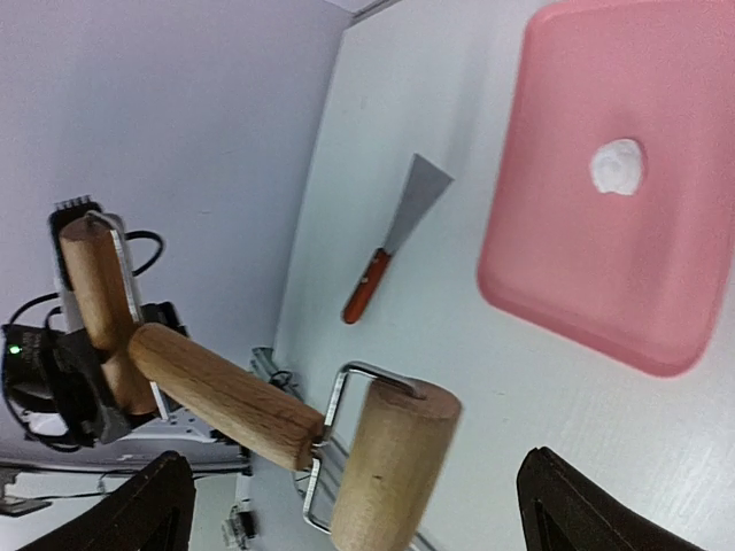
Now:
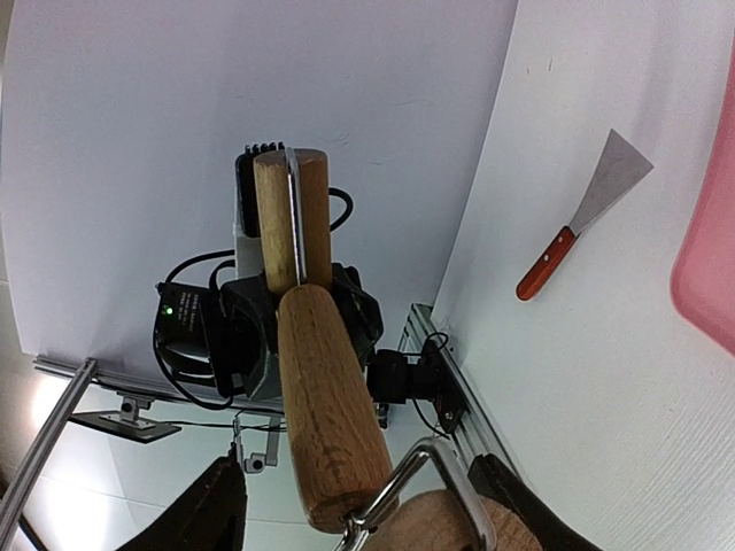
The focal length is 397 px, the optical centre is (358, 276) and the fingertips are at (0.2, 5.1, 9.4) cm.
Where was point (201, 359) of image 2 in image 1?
[50, 398]
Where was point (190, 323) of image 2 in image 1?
[34, 361]
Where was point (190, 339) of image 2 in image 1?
[36, 379]
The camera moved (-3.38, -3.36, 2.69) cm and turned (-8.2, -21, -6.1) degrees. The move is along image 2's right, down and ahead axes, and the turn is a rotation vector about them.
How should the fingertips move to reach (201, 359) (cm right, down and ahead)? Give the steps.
In image 1: (50, 398)
Lens distortion: too large to triangulate
Depth ≈ 28.2 cm
Right of the camera ≈ -12.0 cm
Down from the camera ≈ 6.4 cm
From the fingertips = (right, down, depth) − fingertips = (-12.0, 6.4, 28.2) − (0.2, 5.1, 9.4) = (-12.2, 1.3, 18.8) cm
Between the fingers? no
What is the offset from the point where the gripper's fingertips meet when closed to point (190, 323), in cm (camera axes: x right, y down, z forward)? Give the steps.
In image 1: (34, 361)
Lens distortion: too large to triangulate
Depth ≈ 27.4 cm
Right of the camera ≈ -12.5 cm
Down from the camera ≈ 3.5 cm
From the fingertips = (right, down, depth) − fingertips = (-12.5, 3.5, 27.4) − (0.2, 5.1, 9.4) = (-12.7, -1.6, 18.0) cm
Between the fingers? no
